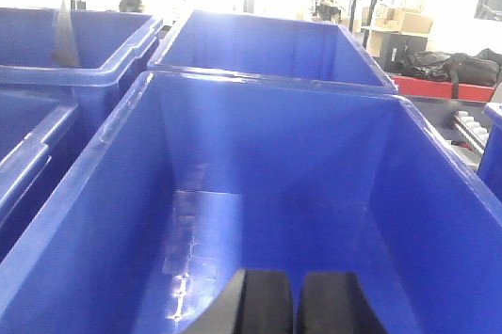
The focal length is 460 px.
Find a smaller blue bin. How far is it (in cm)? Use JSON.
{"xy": [251, 46], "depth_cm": 100.1}
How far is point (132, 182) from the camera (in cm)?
47.4
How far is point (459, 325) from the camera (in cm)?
40.8
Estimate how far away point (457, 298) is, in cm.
41.4
